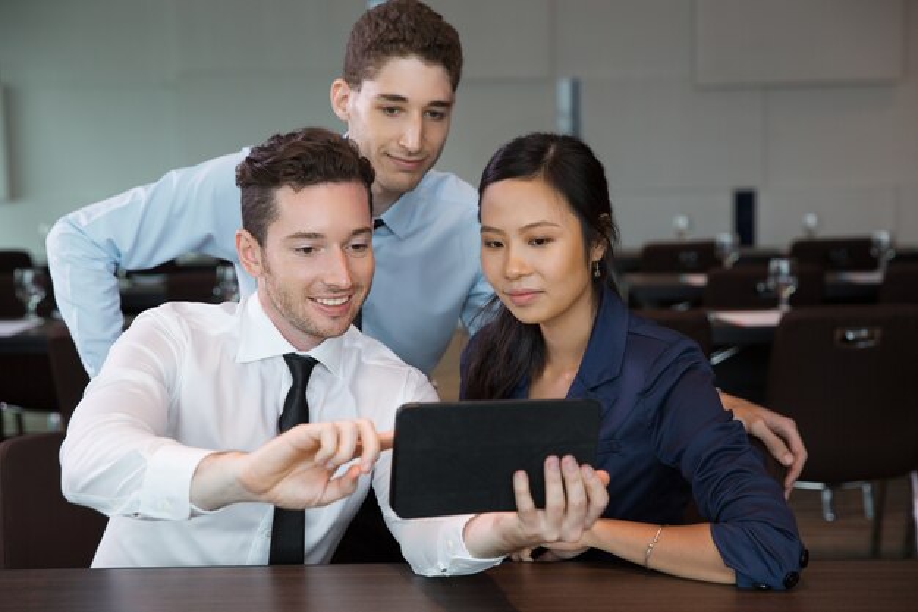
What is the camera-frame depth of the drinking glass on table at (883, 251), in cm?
655.5
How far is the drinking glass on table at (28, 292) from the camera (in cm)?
469.9
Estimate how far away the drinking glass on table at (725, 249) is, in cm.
636.3
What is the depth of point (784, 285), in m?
4.62
